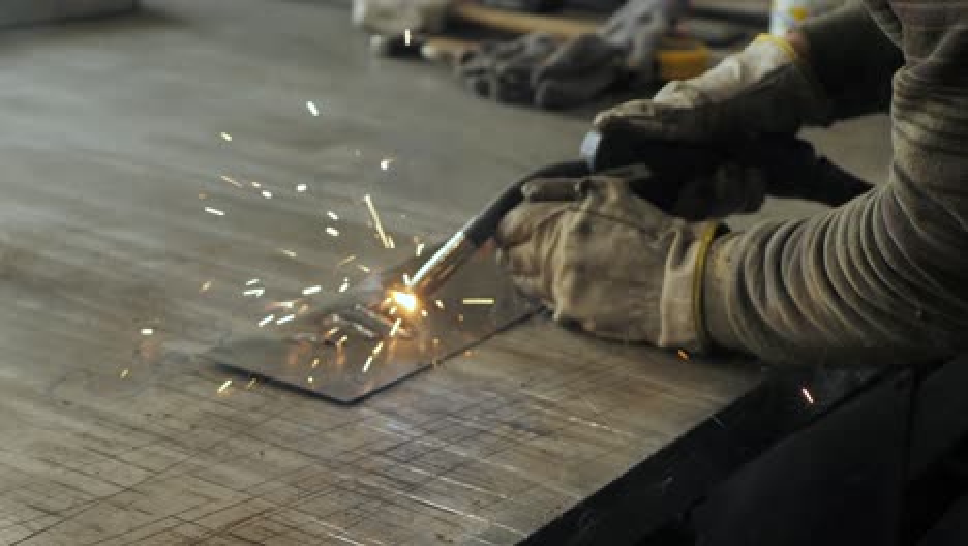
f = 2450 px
### What depth does the camera see the welding torch @ [660, 189] at?
A. 2.30 m
B. 0.61 m
C. 1.18 m
A.

### Can you estimate how long the welding torch @ [660, 189] is?
A. 0.18 m
B. 0.28 m
C. 0.44 m
C.

### Can you tell how far the welder's glove @ [729, 100] is from the camera?
A. 3.90 m
B. 2.32 m
B.

### Estimate, in the real 3D scene, the distance from the welding torch @ [660, 189] to the welder's glove @ [729, 100].
A. 0.11 m
B. 0.17 m
A.

### How long is the metal sheet @ [379, 354], as best you can tell?
A. 0.29 m
B. 0.93 m
C. 0.52 m
D. 1.68 m
A.

